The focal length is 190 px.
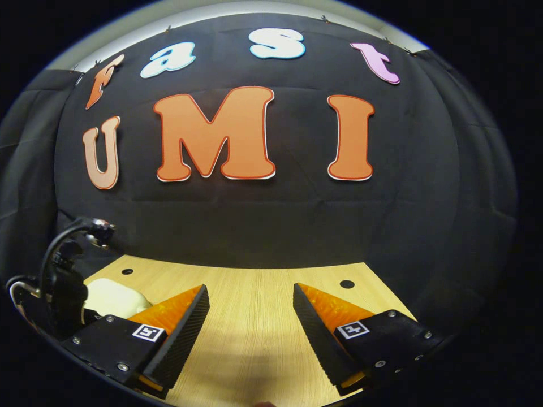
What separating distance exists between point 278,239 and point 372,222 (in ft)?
1.107

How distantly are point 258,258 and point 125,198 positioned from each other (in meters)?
0.530

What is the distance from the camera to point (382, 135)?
1.510 feet

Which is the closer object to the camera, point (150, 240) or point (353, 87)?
point (353, 87)

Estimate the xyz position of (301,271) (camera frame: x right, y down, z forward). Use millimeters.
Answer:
(117, 280, 620)

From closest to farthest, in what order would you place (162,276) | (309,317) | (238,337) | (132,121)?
(309,317)
(238,337)
(132,121)
(162,276)

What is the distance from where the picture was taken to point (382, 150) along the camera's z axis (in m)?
0.476

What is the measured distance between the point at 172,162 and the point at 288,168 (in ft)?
1.082

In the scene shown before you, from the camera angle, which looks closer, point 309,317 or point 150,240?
point 309,317

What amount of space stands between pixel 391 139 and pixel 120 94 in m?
0.963

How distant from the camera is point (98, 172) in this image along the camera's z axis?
0.433 m

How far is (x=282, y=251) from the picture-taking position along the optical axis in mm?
593

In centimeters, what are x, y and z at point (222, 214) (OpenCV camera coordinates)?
(-14.4, 3.7, 52.5)

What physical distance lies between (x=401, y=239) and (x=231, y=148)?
2.433 feet

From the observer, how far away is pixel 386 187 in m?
0.520

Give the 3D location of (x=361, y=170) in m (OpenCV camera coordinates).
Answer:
(0.274, -0.111, 0.497)

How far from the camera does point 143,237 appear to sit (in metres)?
0.545

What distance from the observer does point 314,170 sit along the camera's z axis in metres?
0.491

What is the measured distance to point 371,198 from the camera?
0.531m

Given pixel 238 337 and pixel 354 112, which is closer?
pixel 238 337

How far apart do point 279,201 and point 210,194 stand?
0.199 metres

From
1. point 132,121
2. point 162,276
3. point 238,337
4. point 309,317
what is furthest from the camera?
point 162,276

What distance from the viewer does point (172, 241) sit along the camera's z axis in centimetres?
55.7
